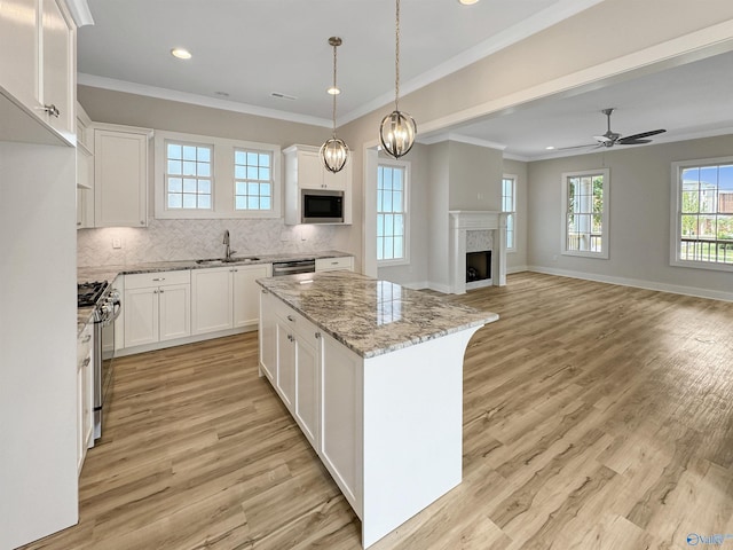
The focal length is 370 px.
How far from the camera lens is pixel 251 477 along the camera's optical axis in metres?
2.03

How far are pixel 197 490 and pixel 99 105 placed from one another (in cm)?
427

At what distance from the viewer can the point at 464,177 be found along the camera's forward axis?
7.12 m

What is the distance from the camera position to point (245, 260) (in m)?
4.58

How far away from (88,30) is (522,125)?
19.5ft

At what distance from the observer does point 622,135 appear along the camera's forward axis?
6.84 meters

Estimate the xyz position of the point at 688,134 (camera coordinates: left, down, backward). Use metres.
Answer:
(-5.90, -2.57, -6.69)

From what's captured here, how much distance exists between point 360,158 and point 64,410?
14.5 feet

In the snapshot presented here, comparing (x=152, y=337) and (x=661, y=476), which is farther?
(x=152, y=337)

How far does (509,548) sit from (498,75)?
11.0 ft

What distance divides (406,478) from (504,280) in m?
6.76

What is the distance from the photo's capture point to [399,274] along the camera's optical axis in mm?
7066

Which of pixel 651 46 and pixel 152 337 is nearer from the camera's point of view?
pixel 651 46

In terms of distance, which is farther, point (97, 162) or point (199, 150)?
point (199, 150)

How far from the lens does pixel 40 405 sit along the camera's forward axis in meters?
1.59

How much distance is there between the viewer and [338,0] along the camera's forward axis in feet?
8.96

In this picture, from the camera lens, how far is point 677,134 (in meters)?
6.73

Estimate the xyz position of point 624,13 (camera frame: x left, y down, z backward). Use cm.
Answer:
(-167, -169, -236)

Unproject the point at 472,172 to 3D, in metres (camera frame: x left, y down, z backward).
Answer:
(-2.11, -2.04, -7.27)

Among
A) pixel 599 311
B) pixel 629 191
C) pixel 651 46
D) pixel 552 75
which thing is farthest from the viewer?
pixel 629 191

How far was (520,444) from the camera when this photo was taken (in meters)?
2.32

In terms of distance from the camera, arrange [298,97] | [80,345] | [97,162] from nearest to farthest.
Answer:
[80,345], [97,162], [298,97]

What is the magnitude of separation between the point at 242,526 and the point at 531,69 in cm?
358
